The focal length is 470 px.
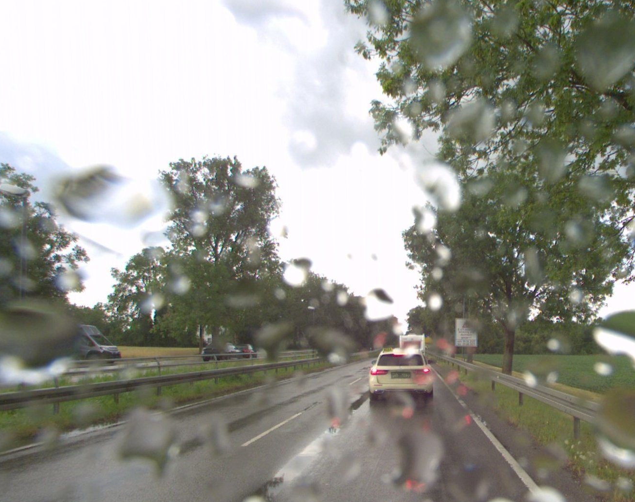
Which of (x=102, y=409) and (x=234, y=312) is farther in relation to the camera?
(x=234, y=312)

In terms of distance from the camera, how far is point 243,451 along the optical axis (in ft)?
22.8

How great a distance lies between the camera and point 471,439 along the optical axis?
6.95 m

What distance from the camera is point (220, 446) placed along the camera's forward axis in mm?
7421

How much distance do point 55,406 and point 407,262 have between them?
22278 millimetres

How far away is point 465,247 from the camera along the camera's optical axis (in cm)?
2379

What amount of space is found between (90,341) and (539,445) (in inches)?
1378

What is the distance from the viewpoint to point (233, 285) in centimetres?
5505

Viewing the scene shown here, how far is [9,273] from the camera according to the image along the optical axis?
26.5 metres

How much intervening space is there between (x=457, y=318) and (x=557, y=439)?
35593mm

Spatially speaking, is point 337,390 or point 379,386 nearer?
point 379,386

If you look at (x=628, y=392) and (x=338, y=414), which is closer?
(x=338, y=414)

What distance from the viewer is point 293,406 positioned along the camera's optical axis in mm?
12139

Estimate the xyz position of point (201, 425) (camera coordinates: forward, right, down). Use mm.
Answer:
(9652, -2293, 3481)

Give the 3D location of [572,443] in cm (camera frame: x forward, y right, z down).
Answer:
(513, 321, 236)

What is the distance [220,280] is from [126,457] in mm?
50181

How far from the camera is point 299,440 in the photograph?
7.50 metres

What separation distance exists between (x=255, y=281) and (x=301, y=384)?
5099 cm

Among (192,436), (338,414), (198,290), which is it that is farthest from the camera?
(198,290)

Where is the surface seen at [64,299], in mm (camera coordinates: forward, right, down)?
(29997, -13844, 3045)

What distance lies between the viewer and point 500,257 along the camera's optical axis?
74.5 feet

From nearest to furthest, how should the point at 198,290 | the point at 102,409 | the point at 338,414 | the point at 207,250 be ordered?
the point at 338,414 → the point at 102,409 → the point at 198,290 → the point at 207,250

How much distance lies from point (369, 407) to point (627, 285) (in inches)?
355
